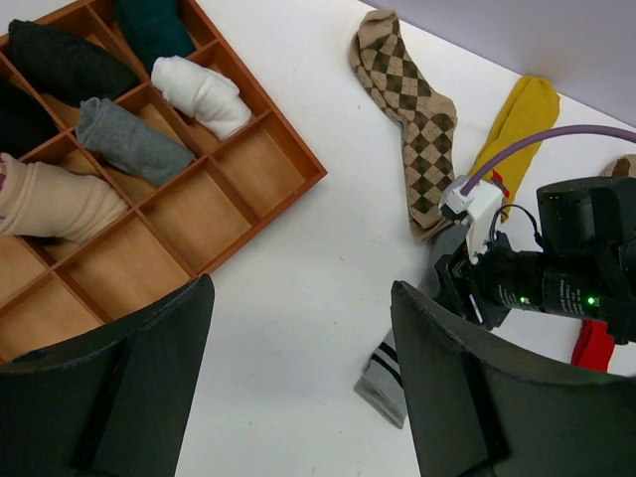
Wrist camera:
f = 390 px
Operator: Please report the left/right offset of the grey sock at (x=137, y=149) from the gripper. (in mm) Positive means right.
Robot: -156
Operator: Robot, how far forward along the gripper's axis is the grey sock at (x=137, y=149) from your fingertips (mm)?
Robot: 198
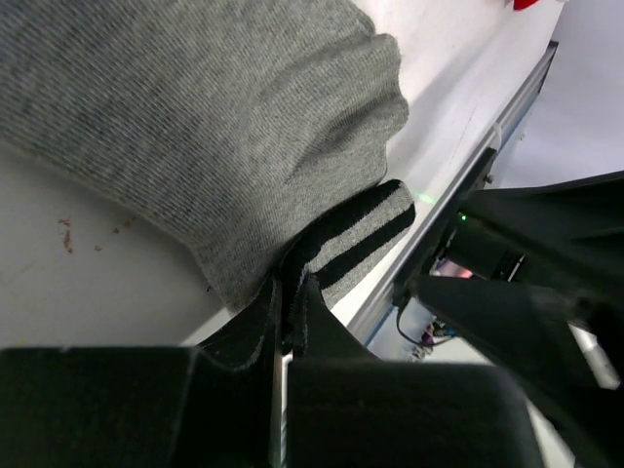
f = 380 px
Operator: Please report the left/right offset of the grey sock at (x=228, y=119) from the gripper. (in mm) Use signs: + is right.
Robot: -14
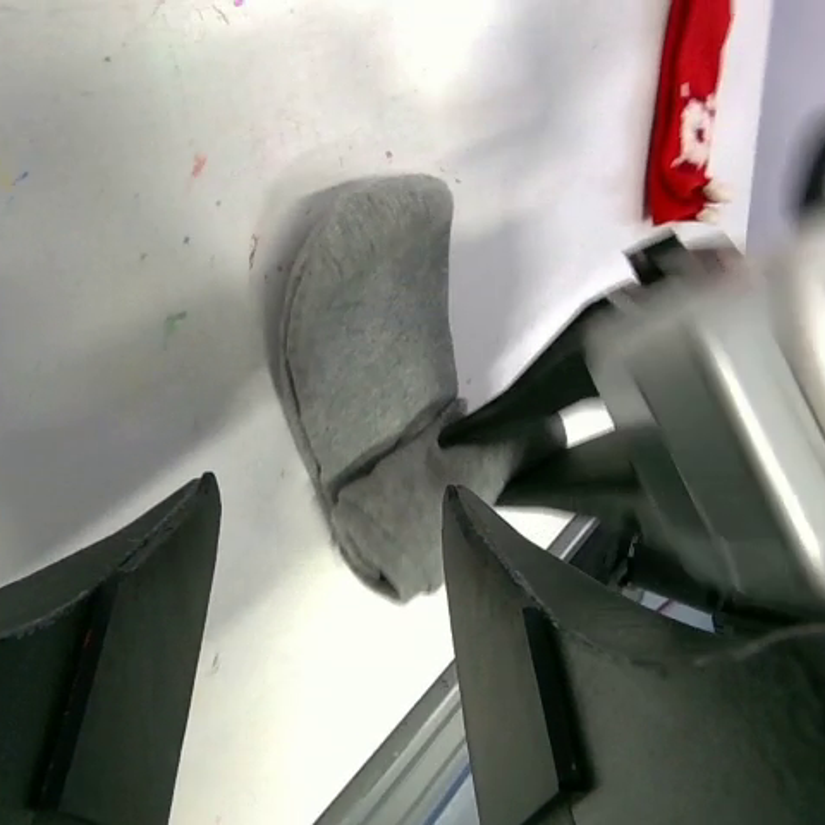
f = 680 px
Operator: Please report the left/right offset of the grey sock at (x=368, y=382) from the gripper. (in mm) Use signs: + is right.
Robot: 9
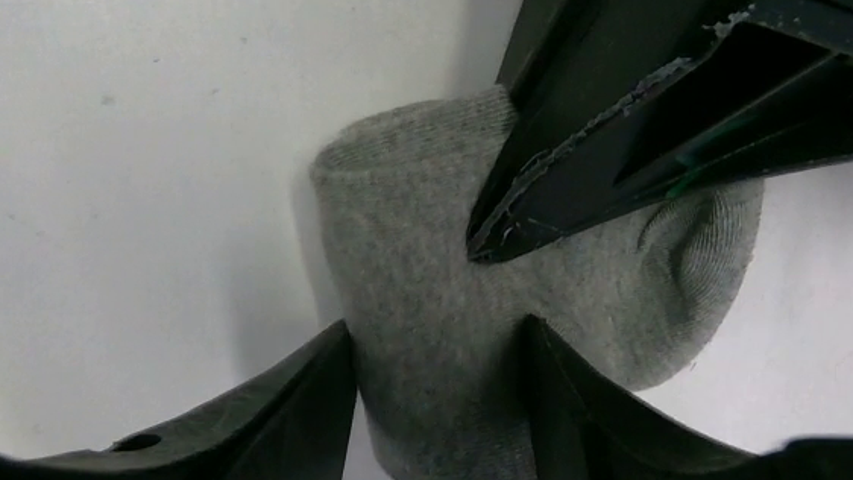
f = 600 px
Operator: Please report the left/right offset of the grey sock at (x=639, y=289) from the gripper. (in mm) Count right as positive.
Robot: 50
